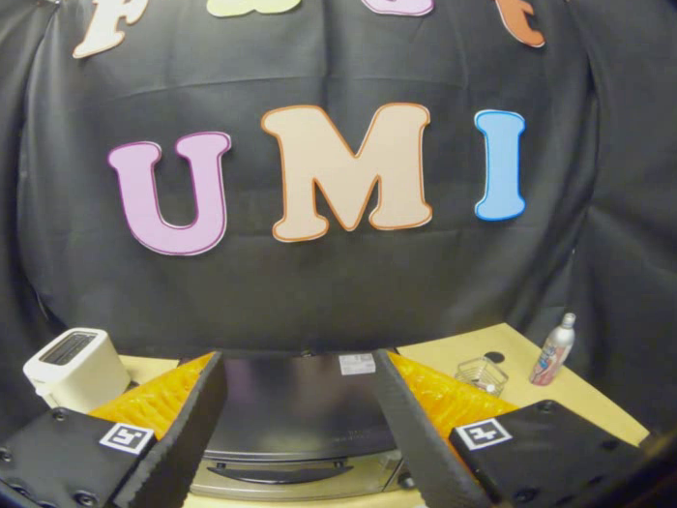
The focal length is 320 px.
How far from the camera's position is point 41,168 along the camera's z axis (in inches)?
20.41

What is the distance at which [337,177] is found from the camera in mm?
635

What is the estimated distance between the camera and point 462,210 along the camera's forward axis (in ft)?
2.32

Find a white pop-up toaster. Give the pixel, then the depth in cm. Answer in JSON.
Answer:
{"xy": [75, 369], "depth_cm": 36.5}

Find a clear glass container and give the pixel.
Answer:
(481, 374)

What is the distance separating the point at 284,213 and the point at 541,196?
678 millimetres

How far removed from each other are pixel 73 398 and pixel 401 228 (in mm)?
776

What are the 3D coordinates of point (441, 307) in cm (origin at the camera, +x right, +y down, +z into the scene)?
(26.9, 16.0, 78.5)

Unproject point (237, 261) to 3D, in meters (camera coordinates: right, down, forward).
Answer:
(-0.221, 0.021, 0.671)

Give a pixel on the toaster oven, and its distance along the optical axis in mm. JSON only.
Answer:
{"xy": [296, 414], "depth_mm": 318}

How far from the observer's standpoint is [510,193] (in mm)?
710

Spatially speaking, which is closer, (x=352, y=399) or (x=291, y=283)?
(x=352, y=399)

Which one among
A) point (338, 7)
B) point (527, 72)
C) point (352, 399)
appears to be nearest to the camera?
point (352, 399)

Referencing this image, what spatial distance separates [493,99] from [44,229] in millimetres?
1226

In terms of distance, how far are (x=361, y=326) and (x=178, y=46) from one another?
88.6 cm

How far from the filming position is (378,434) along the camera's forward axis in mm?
280

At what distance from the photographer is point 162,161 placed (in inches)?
22.85

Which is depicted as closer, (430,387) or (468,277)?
(430,387)

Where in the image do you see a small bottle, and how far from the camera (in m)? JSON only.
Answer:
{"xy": [553, 348], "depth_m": 0.492}

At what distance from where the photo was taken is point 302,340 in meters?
0.75

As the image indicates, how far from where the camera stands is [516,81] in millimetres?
616
